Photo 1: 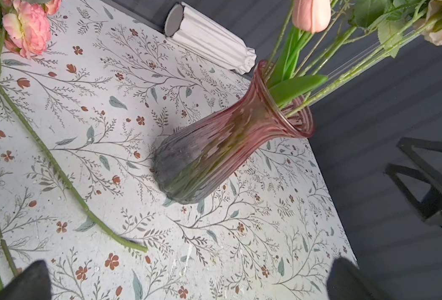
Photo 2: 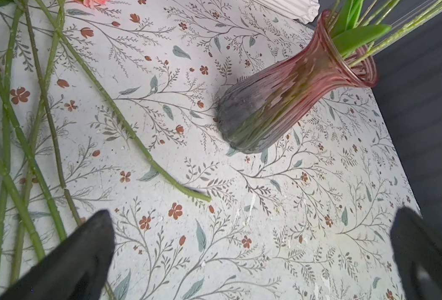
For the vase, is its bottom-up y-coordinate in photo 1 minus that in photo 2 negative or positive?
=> Negative
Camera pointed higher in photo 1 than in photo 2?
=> Yes
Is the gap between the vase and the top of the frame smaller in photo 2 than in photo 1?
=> Yes
